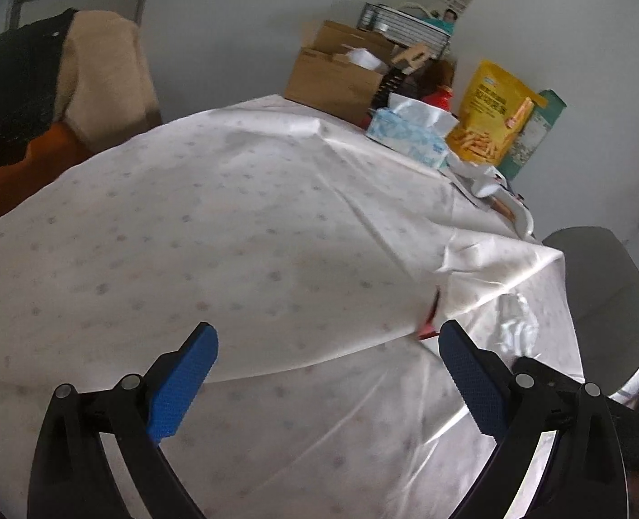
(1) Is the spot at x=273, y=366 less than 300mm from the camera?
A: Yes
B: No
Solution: A
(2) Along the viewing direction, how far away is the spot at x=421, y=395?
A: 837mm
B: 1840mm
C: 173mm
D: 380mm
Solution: C
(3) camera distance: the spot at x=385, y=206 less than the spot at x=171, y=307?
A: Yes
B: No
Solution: B
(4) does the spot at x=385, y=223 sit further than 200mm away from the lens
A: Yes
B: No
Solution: A
